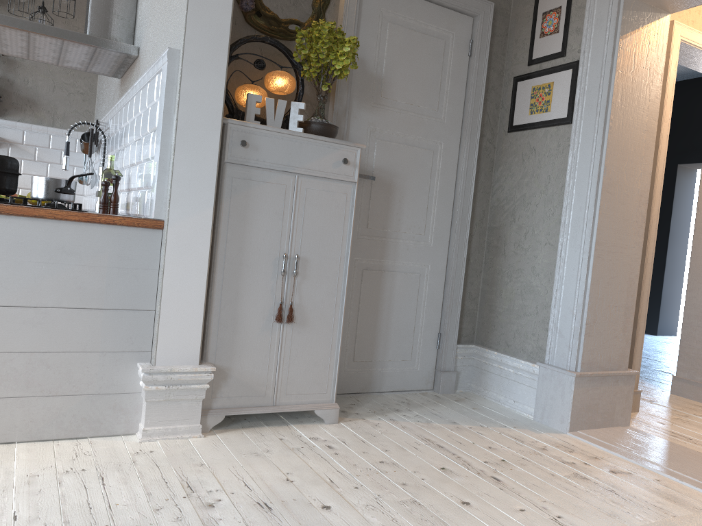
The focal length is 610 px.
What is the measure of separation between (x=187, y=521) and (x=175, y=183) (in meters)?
1.22

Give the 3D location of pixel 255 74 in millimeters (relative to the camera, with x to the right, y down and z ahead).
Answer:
(-586, -904, 2918)

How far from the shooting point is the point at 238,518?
1799 millimetres

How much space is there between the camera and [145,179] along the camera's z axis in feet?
8.35

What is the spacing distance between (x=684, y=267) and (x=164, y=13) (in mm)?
7397

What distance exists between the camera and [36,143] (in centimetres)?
502

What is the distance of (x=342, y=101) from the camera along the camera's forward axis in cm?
310

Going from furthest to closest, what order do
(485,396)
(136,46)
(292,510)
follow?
1. (485,396)
2. (136,46)
3. (292,510)

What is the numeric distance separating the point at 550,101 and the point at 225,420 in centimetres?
236

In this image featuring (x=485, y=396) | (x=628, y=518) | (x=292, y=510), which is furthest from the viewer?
(x=485, y=396)

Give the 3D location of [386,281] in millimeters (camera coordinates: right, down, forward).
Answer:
(54, 105, 3367)

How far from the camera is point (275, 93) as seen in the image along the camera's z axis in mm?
2843

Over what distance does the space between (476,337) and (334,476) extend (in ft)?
5.72

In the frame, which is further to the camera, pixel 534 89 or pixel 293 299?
pixel 534 89

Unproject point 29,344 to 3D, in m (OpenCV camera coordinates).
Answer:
(-1.25, 0.29, 2.18)

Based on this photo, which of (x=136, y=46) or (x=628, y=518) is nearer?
(x=628, y=518)

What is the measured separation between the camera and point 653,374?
16.3 feet

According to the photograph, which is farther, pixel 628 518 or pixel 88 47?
pixel 88 47

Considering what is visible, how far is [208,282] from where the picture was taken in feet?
8.28

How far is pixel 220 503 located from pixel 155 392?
635 mm

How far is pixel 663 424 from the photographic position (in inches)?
133

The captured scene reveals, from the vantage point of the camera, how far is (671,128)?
7.87 meters

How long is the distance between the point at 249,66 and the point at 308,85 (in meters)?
0.32
